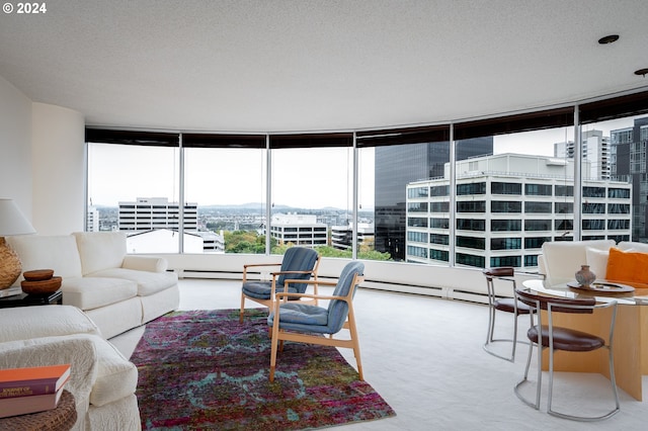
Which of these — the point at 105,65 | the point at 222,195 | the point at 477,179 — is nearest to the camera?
the point at 105,65

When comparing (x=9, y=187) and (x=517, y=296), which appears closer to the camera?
(x=517, y=296)

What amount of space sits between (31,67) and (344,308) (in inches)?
166

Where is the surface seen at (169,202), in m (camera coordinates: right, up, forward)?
(-2.88, 0.24, 7.30)

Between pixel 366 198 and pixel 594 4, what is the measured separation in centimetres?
446

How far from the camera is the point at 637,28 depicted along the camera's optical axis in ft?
10.4

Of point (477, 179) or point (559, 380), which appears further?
point (477, 179)

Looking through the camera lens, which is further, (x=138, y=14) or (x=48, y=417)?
(x=138, y=14)

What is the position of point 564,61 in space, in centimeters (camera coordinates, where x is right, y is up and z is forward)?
(236, 151, 383)

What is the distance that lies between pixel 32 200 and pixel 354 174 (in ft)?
16.2

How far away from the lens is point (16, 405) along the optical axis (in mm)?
1233

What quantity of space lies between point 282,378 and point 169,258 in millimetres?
4883

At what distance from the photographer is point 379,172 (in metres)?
6.82

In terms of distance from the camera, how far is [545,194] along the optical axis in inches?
214

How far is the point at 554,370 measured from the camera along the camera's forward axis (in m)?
3.33

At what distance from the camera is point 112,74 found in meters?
4.35

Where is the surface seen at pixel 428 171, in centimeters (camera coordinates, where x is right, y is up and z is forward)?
(171, 72, 639)

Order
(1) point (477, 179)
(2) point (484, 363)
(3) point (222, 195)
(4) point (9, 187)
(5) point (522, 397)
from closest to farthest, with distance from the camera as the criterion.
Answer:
(5) point (522, 397) < (2) point (484, 363) < (4) point (9, 187) < (1) point (477, 179) < (3) point (222, 195)

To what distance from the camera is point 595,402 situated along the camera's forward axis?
9.07 ft

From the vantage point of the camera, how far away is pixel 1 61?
160 inches

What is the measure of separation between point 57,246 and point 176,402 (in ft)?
8.95

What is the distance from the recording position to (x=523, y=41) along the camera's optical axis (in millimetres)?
3420

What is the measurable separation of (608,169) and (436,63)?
2860mm
